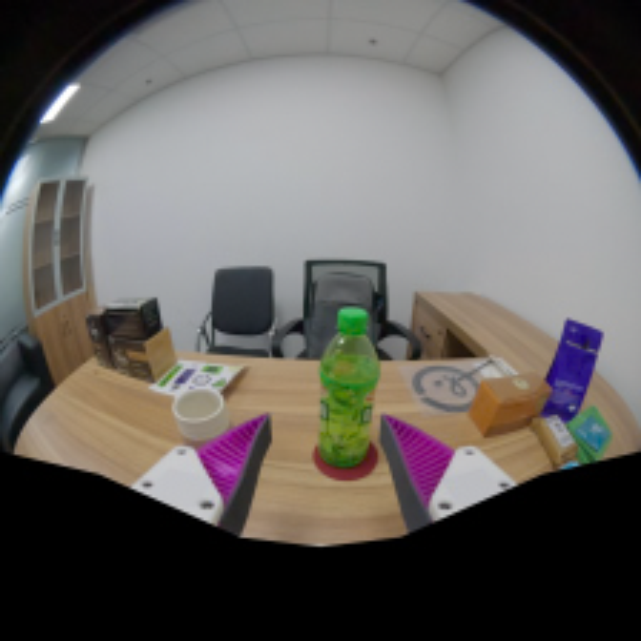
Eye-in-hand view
Operator: Need to know the nearer one: the red coaster or the brown box at [127, 339].
Robot: The red coaster is nearer the lens.
Operator: What distance separates the booklet from the camera?
Robot: 18.6 inches from the camera.
Operator: I'm wondering whether the green plastic bottle is less wide than 2.9 inches.
Robot: Yes
Operator: What's the distance between the brown box at [127, 339] and the round dish at [444, 382]?
Robot: It's about 26.4 inches.
Operator: How much distance separates the camera from the wooden table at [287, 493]?
Robot: Approximately 9.5 inches.
Operator: What depth would a depth sensor at the camera report for the orange box at [507, 404]?
Robot: About 10.7 inches from the camera.
